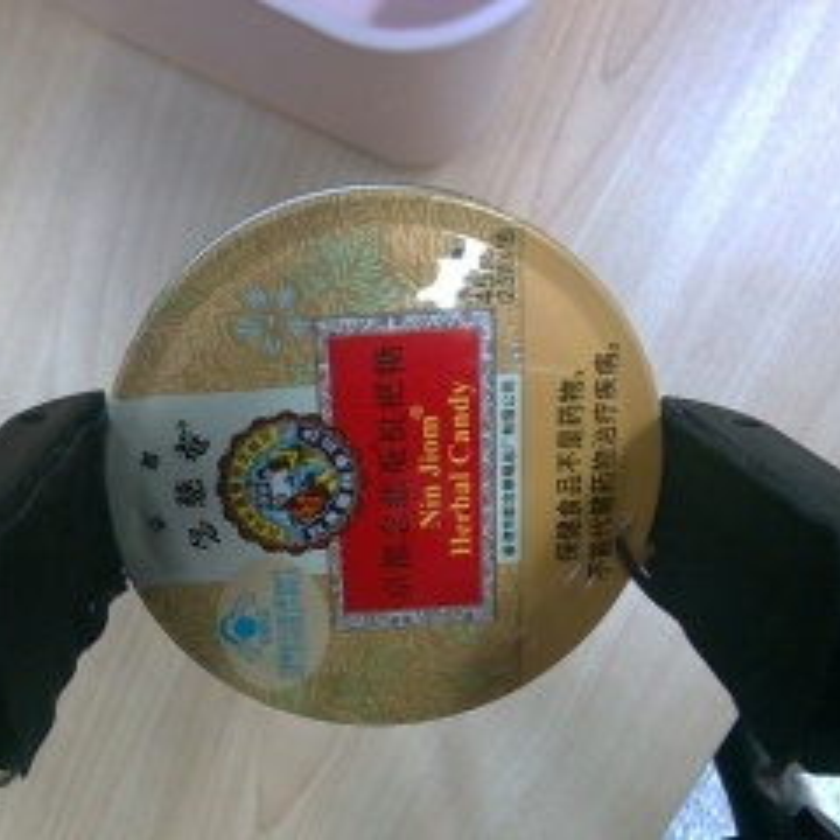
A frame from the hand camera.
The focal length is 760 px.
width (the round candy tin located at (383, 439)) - 67 millimeters
